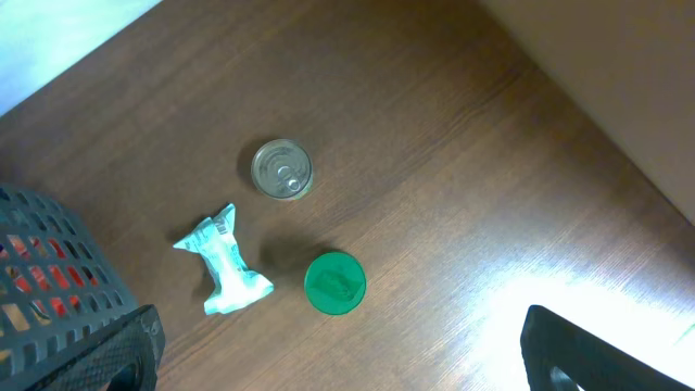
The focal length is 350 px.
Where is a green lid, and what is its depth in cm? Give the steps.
Location: (337, 280)
Edges: (313, 305), (357, 261)
Size in the image = √((357 − 313)² + (305 − 261)²) = 62 px
Actual size ≈ 6.4 cm
Distance = focal length × actual size ÷ size in the image = 350 × 6.4 ÷ 62 = 36.1 cm
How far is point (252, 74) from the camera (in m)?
0.49
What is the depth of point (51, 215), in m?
0.40
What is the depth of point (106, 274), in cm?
42.4
